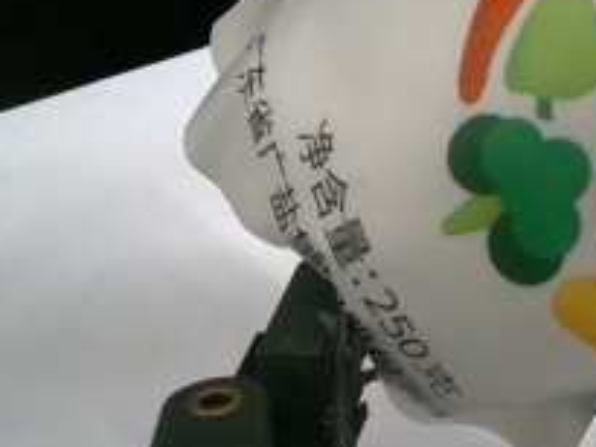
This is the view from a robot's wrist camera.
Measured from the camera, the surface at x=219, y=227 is 0.25 meters away.
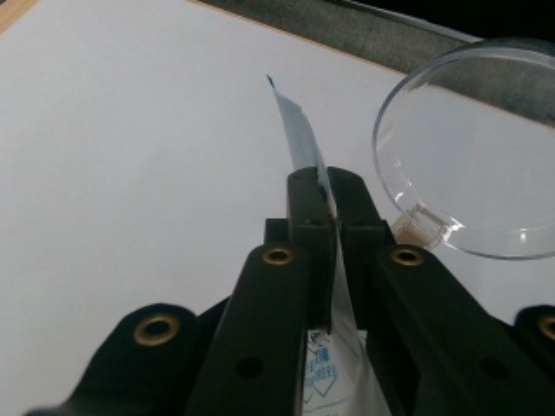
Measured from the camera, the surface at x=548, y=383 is 0.05 meters away.
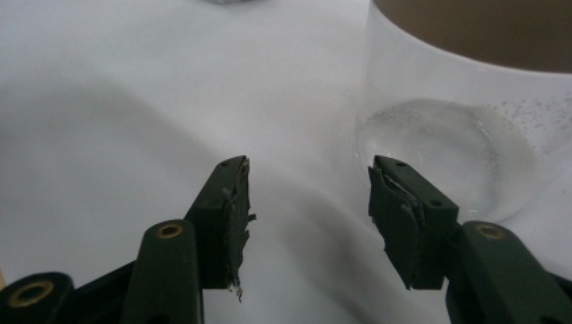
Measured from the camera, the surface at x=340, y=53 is 0.20 meters away.
